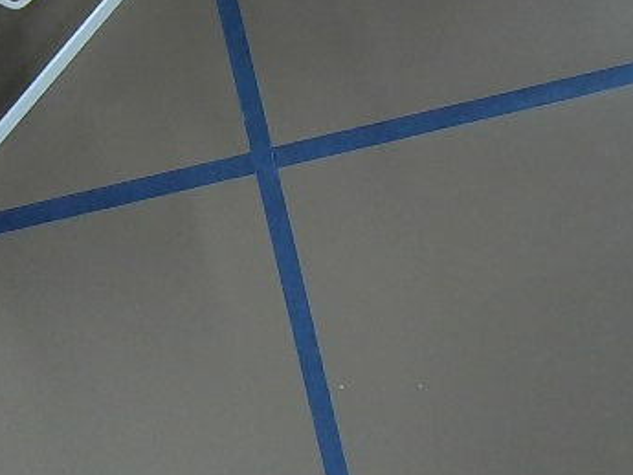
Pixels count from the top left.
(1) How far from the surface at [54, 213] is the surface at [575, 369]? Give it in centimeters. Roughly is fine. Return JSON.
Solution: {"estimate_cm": 24}
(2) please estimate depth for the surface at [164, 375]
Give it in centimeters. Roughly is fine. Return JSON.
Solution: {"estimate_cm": 39}
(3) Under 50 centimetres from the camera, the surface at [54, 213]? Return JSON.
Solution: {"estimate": true}
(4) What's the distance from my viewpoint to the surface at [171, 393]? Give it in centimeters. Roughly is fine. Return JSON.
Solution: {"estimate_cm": 39}
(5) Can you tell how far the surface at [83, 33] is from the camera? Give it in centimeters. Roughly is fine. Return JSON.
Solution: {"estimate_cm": 38}
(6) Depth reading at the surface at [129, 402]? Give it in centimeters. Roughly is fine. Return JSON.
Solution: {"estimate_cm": 39}
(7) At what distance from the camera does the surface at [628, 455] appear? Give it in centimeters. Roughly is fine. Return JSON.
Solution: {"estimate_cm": 39}
